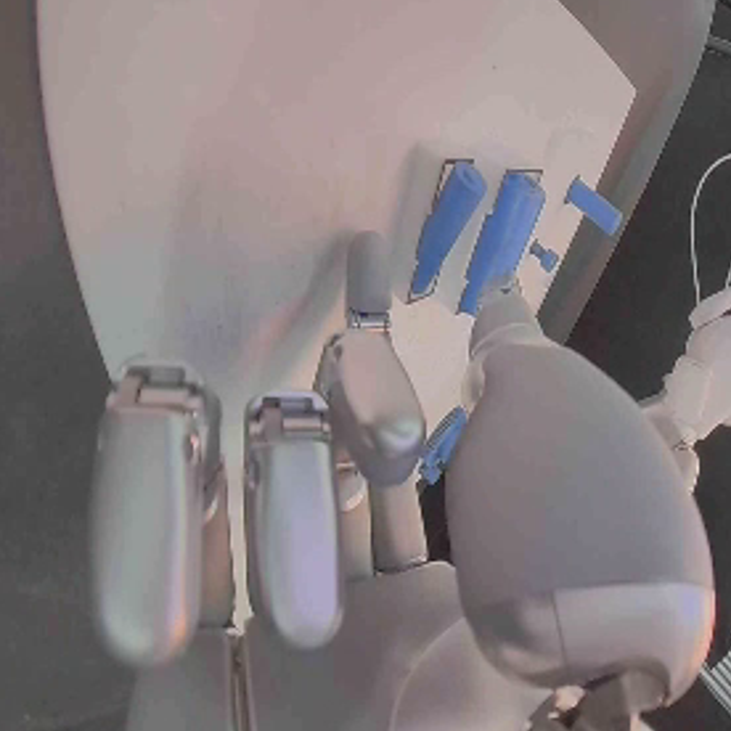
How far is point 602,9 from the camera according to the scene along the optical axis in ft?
0.449

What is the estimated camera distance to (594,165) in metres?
0.246

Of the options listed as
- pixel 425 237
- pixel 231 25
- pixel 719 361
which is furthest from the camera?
pixel 719 361

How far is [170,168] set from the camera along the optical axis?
75 mm

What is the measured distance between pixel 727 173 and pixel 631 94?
0.510 m

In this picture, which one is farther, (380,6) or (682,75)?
(682,75)

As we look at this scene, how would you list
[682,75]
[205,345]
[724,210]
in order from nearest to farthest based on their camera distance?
1. [205,345]
2. [682,75]
3. [724,210]

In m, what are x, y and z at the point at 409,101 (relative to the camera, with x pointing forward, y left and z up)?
(0.106, -0.012, 0.070)

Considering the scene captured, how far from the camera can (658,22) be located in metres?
0.187

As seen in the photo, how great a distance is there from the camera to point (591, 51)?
154 millimetres

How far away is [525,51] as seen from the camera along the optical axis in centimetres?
12.3

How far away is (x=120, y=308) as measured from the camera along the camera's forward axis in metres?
0.084

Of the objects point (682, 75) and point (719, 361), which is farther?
point (682, 75)

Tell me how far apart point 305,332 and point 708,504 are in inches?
47.58

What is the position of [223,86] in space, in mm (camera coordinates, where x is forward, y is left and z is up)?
(72, 35, 51)

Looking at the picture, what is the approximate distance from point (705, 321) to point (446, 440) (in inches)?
11.69

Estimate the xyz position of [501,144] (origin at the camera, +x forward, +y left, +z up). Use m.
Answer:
(0.150, -0.063, 0.086)

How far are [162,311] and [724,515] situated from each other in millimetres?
1273

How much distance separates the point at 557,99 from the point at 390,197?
0.121 meters

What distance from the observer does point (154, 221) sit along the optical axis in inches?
3.10

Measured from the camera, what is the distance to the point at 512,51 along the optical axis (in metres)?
0.119

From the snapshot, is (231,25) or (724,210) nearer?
(231,25)
